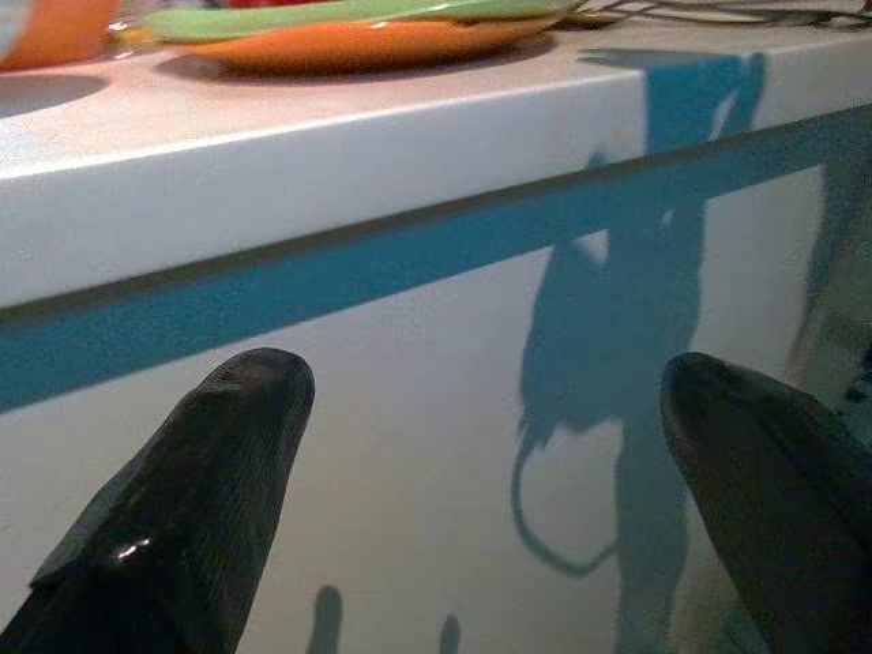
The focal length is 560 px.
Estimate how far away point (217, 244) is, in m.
0.169
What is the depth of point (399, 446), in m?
0.285
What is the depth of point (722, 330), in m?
0.382
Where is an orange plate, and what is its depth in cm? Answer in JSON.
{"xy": [324, 47], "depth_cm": 21.5}
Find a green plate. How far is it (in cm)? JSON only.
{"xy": [270, 19], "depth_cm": 21.4}
